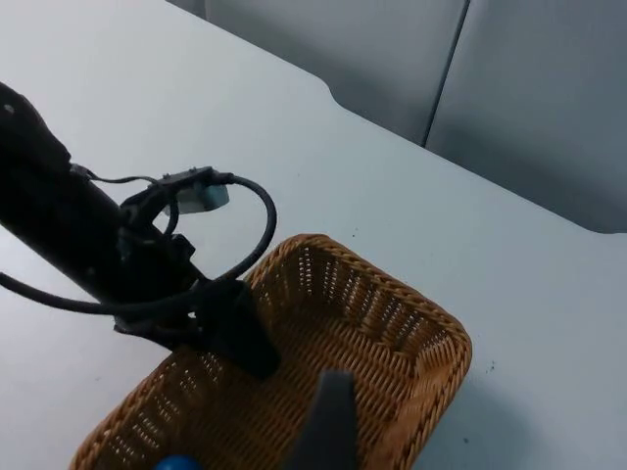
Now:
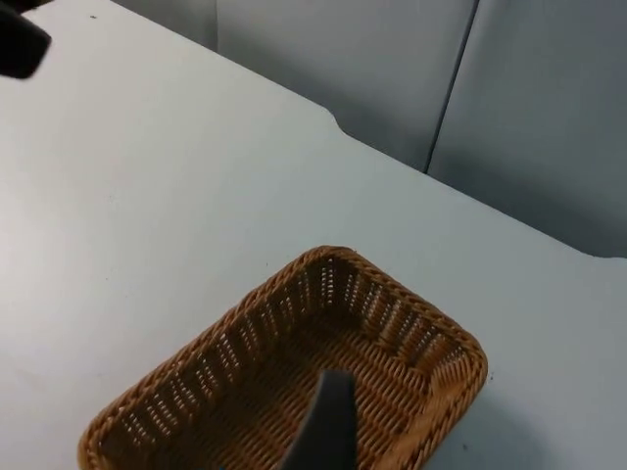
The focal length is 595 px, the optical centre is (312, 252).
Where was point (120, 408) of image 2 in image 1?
[106, 432]
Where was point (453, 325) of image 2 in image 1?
[435, 309]
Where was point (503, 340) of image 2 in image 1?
[486, 315]
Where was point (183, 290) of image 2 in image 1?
hidden
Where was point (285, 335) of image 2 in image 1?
[267, 331]
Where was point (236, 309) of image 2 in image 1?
hidden
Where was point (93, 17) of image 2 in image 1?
out of view
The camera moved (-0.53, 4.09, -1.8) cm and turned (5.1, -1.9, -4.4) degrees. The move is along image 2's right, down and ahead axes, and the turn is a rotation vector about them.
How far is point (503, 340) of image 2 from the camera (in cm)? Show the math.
Match in image 1: (486, 315)
Lens distortion: small
With the camera's turn undone = (486, 315) rotated by (-5.1, 1.9, 4.4) degrees = (503, 384)
Disparity in y = 384 - 340 = 44 px
Pixels from centre = 384 - 252 = 132 px
Depth = (focal length * move down - pixels from centre * move ahead) / disparity = (595 * 4.09 - 132 * (-1.8)) / 44 = (2433.55 - (-237.6)) / 44 = 2671.15 / 44 = 60.7 cm
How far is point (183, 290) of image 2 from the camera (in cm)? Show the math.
Match in image 1: hidden, so can't triangulate
Depth: about 60.7 cm
